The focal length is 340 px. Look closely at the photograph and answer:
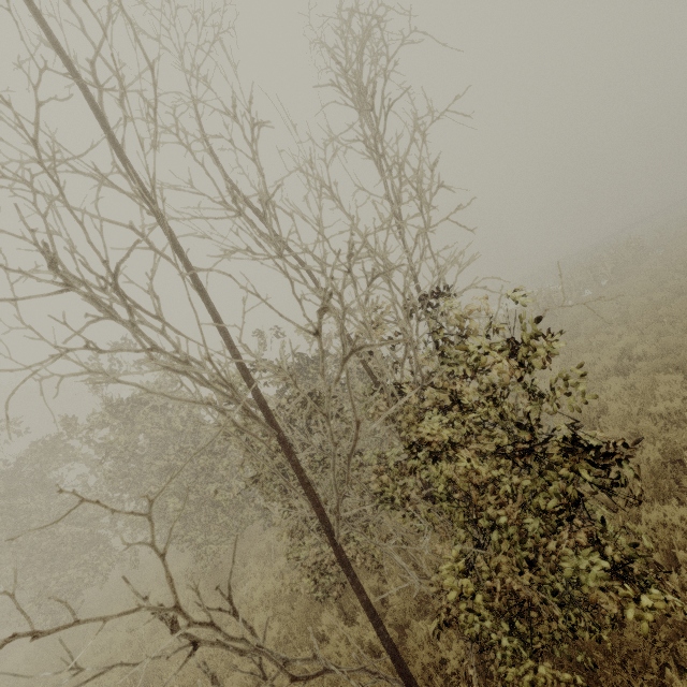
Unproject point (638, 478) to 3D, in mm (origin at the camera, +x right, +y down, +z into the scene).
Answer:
(2069, 946, 2412)

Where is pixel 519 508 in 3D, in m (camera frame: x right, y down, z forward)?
(1.27, 1.20, 2.49)

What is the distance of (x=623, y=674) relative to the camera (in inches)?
119

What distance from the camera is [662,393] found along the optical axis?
6.95 m

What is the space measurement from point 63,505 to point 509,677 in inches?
531

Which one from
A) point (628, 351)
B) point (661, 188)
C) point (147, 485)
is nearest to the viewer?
point (147, 485)

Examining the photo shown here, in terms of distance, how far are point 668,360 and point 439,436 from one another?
8.35 m

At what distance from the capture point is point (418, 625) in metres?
4.98

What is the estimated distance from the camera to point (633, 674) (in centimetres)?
327

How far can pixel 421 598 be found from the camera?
5.67m

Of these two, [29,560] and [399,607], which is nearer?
[399,607]

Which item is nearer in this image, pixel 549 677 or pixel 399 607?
pixel 549 677

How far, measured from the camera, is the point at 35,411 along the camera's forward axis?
106ft

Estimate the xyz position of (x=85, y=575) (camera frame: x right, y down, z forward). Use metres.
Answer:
(-7.82, 7.04, 10.41)

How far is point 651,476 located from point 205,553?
32.0 feet

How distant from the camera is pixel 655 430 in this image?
5.80 meters

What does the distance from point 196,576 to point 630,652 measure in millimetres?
10050

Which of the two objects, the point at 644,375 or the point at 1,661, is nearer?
the point at 644,375

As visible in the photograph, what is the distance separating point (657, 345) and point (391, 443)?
8736 millimetres

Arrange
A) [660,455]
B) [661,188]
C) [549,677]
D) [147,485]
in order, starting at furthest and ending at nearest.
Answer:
[661,188]
[147,485]
[660,455]
[549,677]

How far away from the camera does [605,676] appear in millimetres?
3143

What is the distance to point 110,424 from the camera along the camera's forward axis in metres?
9.05
